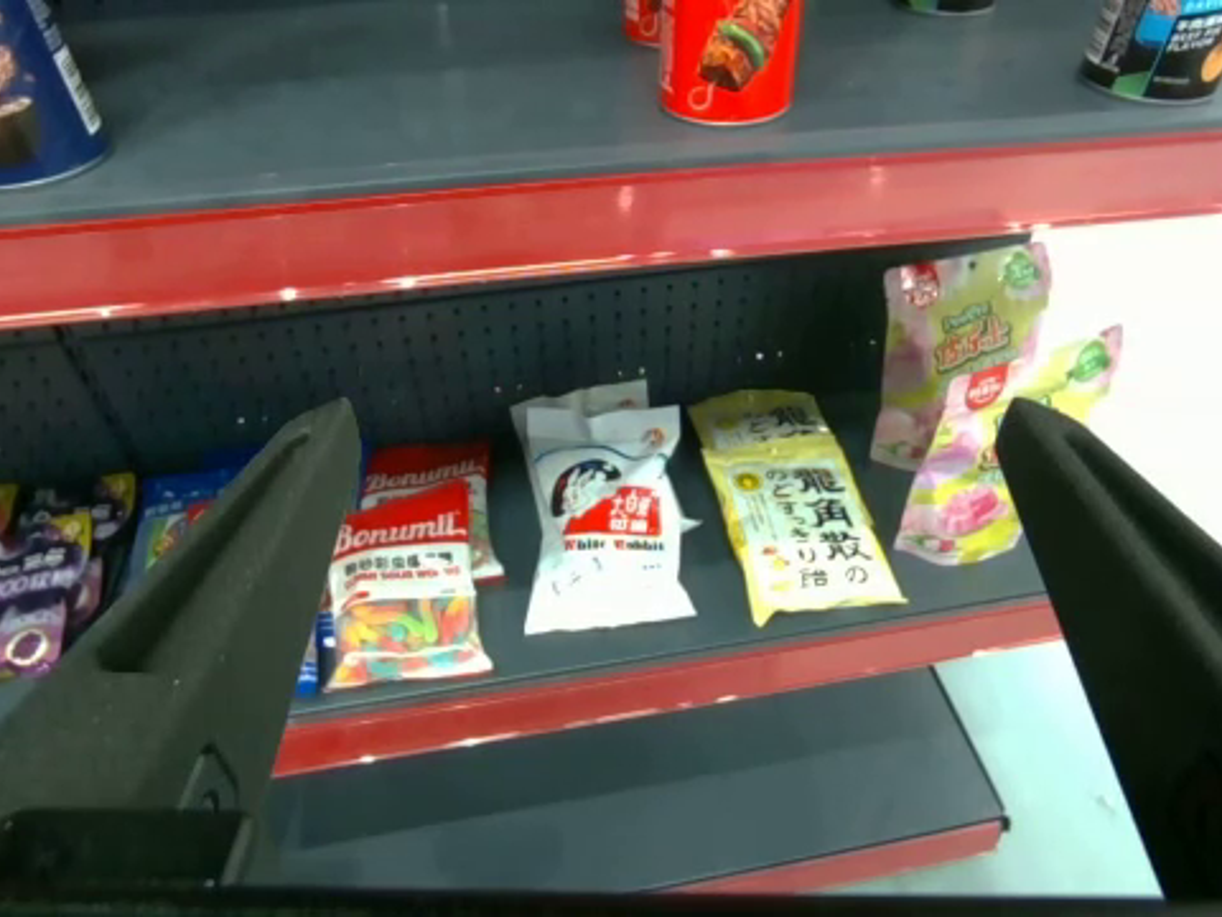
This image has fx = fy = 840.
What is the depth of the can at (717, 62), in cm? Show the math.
Physical size ~ 6.2 cm
Opposite edges: (663, 62), (795, 62)
Size in the image = 795 - 663 = 132 px
Distance = focal length * physical size / size in the image = 840 * 6.2 / 132 = 39.5 cm
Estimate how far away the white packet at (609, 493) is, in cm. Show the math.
Physical size ~ 19.8 cm
Opposite edges: (609, 413), (609, 625)
Size in the image = 625 - 413 = 212 px
Distance = focal length * physical size / size in the image = 840 * 19.8 / 212 = 78.5 cm
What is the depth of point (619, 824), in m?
1.031
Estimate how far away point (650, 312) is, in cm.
83.4
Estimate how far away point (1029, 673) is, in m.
1.279
